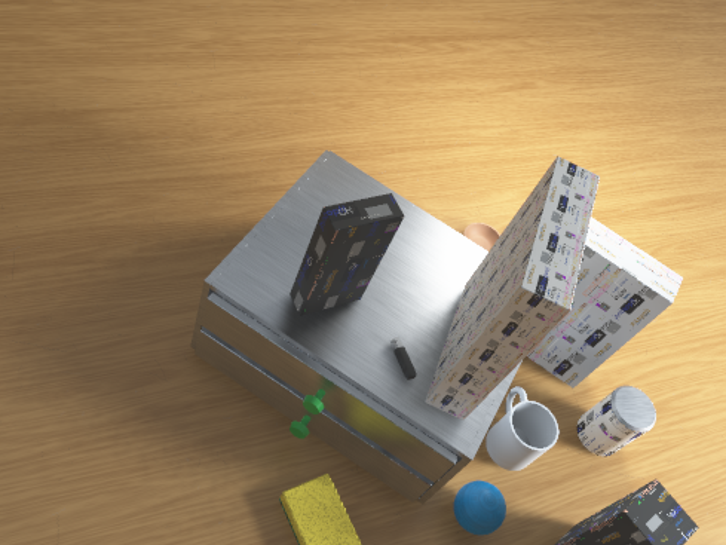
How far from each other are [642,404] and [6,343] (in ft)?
2.975

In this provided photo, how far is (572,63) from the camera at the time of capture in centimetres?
176.6

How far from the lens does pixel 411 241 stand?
1.101 m

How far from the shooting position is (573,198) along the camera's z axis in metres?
0.836

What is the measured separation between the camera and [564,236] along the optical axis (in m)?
0.799

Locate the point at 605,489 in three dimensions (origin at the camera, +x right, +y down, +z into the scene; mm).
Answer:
(369, 331, 1173)

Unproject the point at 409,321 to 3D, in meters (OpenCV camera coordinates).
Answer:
(0.061, 0.065, 1.023)

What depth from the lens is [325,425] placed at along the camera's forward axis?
1039 millimetres

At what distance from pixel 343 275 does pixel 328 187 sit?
220mm

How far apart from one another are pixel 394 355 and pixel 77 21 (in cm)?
89.6

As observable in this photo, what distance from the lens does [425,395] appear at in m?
0.967

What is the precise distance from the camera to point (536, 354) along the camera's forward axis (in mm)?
1252

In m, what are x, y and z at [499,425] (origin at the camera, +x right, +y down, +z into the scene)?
(0.200, 0.224, 1.126)

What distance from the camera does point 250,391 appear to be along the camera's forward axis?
1.084m

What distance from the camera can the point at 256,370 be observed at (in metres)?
1.034
